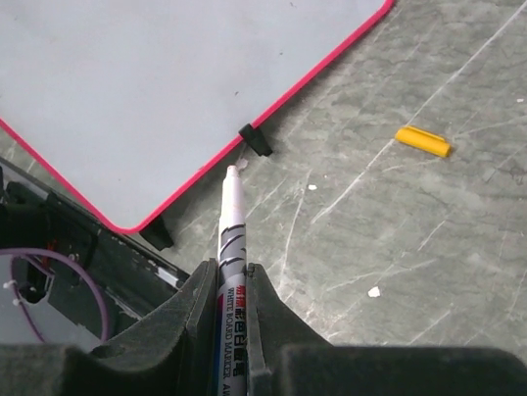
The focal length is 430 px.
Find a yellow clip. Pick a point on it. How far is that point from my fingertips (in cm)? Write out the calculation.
Where the fingertips would meet: pixel (232, 269), depth: about 14.9 cm
Yellow clip: pixel (412, 136), depth: about 33.8 cm
Forward = object depth - fingertip depth = 33.8 - 14.9 = 18.9 cm
Right of the fingertips: about 13.7 cm
Down from the fingertips: about -8.2 cm
Distance = sqrt(forward^2 + right^2 + down^2) = sqrt(18.9^2 + 13.7^2 + (-8.2)^2) = 24.7 cm
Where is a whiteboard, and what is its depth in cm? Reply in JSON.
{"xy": [120, 73], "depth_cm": 37.8}
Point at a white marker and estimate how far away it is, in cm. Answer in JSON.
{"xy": [230, 364], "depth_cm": 10.3}
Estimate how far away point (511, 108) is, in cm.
31.3
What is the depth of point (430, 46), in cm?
34.4
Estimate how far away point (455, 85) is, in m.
0.33
